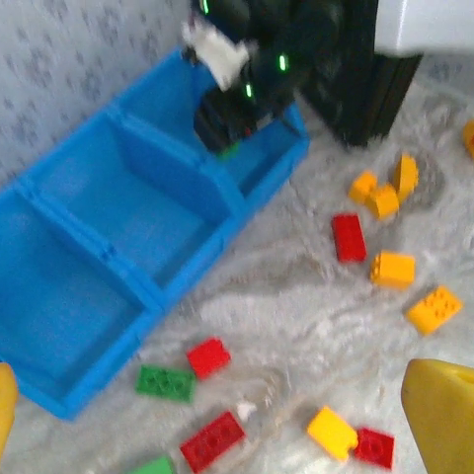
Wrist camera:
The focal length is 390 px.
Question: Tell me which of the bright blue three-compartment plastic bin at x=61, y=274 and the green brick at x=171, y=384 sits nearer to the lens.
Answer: The green brick

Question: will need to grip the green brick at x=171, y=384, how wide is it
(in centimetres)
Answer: Approximately 3.1 cm

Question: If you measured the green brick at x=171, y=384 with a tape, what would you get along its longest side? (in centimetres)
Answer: Approximately 6.3 cm

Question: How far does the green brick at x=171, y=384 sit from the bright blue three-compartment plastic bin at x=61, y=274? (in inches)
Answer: Approximately 8.6 in

